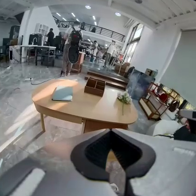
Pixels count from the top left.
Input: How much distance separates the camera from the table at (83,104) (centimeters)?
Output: 50.6
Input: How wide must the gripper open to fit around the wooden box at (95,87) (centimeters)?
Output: 19.6
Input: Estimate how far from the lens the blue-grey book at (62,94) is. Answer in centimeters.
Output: 50.8
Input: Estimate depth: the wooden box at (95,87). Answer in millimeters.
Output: 655
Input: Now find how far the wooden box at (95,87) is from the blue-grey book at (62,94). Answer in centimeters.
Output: 29.5
